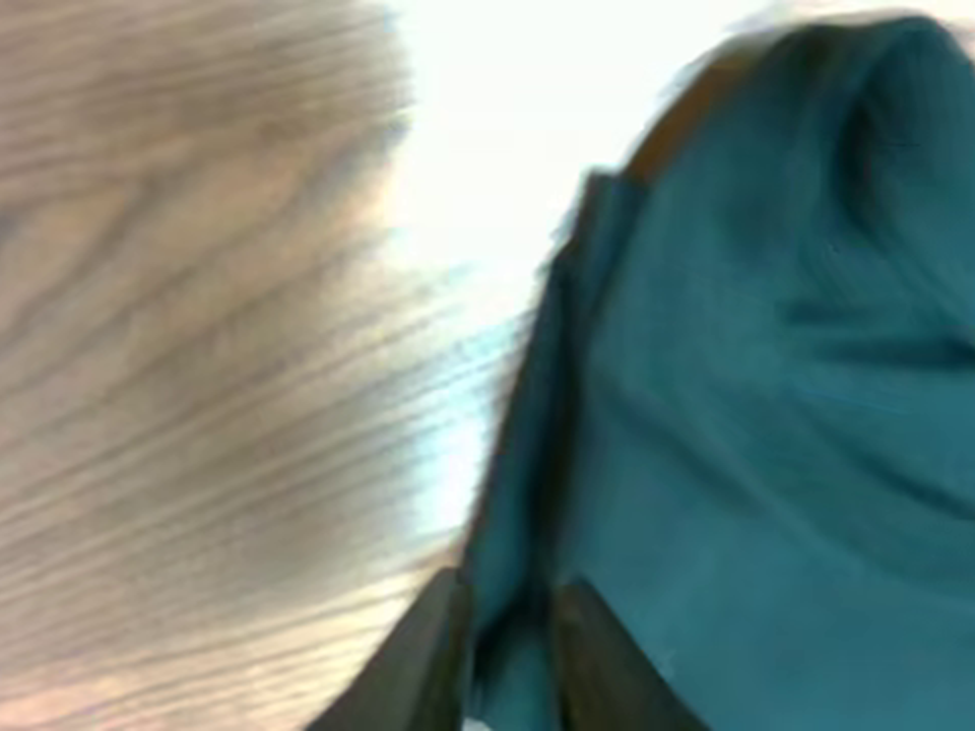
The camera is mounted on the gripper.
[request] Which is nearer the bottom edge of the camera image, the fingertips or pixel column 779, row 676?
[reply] pixel column 779, row 676
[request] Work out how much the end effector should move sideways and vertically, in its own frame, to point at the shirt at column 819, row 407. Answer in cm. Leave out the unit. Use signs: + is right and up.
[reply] (8.7, -2.1)
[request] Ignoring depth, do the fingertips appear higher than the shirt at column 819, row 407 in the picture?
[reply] no
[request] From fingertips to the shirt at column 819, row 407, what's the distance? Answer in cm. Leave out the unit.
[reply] 12.9
